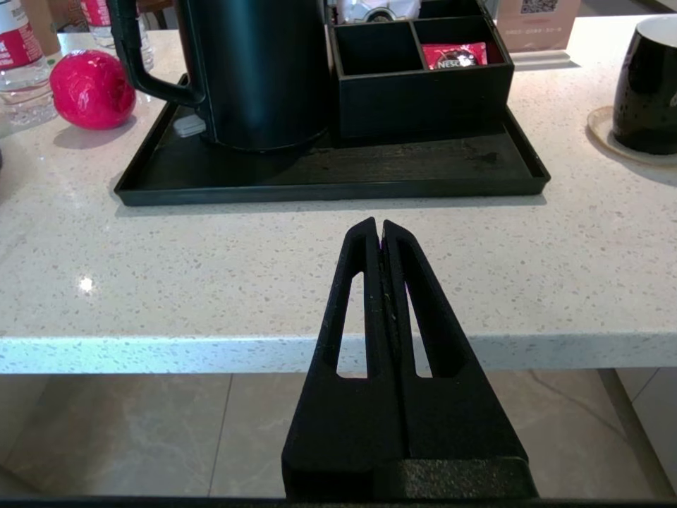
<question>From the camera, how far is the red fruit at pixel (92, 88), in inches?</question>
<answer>That's 17.3 inches.</answer>
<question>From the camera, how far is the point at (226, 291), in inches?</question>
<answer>That's 12.5 inches.</answer>
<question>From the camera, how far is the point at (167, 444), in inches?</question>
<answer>That's 43.2 inches.</answer>
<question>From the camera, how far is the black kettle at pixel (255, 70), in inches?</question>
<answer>That's 15.3 inches.</answer>
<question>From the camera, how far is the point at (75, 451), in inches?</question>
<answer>That's 43.1 inches.</answer>
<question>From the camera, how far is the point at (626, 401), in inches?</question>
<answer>That's 44.1 inches.</answer>
